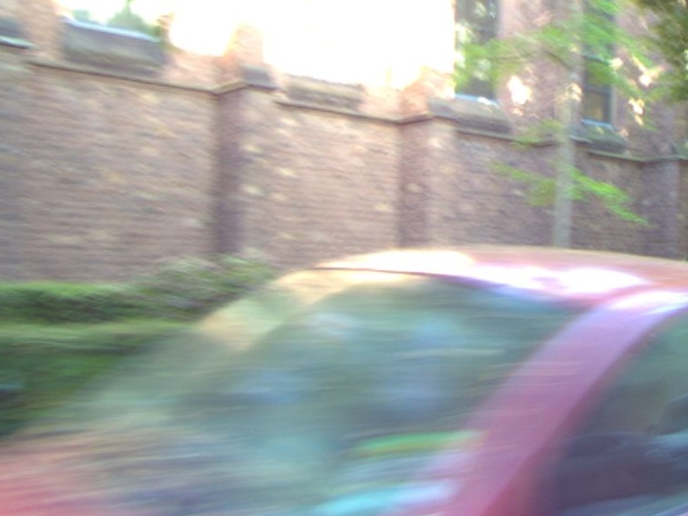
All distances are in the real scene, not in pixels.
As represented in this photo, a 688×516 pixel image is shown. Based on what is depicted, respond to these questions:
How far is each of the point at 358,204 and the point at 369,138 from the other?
1505 millimetres

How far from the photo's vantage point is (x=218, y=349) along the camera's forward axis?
115 inches

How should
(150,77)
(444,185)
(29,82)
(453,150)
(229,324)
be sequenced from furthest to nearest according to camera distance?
(453,150), (444,185), (150,77), (29,82), (229,324)

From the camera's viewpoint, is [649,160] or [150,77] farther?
[649,160]

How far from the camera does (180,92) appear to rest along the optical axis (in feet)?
64.1

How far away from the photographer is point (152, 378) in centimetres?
291

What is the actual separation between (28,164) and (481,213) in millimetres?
11343

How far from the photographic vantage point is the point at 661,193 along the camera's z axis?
28.2 meters

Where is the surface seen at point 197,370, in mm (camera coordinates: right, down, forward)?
(-422, 317, 2828)

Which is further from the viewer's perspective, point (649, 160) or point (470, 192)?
point (649, 160)

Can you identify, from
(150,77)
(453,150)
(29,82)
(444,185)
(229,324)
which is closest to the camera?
(229,324)

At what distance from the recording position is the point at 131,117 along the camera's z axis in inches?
746

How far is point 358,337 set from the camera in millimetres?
2561

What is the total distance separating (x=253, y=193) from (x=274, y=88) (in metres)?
2.80

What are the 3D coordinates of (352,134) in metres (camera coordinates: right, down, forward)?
(0.22, -2.69, 22.11)

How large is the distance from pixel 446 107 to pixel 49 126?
8.78 meters

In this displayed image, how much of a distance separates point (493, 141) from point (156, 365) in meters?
22.4

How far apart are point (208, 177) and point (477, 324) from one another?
17790mm

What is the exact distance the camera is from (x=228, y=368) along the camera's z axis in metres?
2.75

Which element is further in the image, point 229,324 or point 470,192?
point 470,192

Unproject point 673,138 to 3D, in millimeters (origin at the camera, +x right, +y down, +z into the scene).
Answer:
(9686, -3391, 27846)

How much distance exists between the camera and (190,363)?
9.31 feet

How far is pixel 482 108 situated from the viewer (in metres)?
24.6
